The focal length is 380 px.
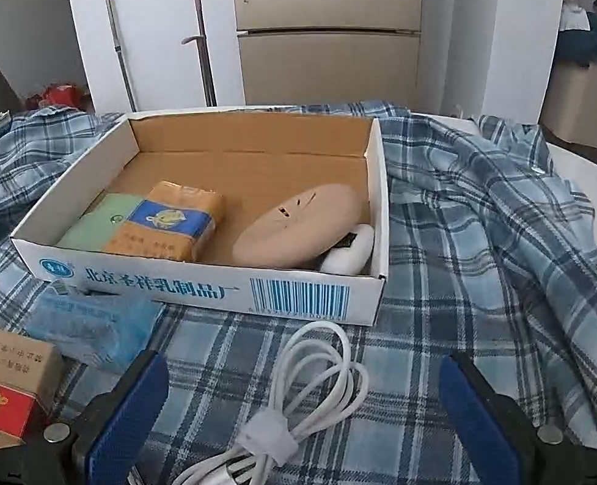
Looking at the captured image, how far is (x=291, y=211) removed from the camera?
236 millimetres

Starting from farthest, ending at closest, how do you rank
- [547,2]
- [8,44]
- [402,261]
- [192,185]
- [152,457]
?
[8,44] > [547,2] > [192,185] > [402,261] > [152,457]

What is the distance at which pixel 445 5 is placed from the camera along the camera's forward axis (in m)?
1.23

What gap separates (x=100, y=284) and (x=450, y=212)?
0.816ft

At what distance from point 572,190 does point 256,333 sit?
26.1 centimetres

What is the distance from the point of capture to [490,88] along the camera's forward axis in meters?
1.05

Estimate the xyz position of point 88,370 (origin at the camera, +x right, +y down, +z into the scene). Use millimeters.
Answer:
(-118, 71, 178)

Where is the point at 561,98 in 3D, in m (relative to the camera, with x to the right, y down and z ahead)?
(0.945, -0.528, 1.035)

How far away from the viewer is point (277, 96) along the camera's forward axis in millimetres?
1082

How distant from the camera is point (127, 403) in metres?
0.08

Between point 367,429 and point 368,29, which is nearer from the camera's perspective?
point 367,429

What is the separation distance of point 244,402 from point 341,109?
13.90 inches

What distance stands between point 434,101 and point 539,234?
1.55 meters

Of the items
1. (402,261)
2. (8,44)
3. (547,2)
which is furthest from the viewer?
(8,44)

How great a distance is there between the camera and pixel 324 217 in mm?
194

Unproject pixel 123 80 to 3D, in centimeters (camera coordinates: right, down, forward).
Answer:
(-83.1, -77.8, 153.5)

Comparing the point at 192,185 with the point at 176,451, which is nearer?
the point at 176,451

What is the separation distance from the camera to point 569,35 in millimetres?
855

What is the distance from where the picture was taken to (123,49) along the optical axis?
143.9 centimetres

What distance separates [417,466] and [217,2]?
163.8 centimetres

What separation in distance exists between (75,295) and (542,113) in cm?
153.0

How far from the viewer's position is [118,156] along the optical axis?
0.32 metres

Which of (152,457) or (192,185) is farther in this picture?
(192,185)
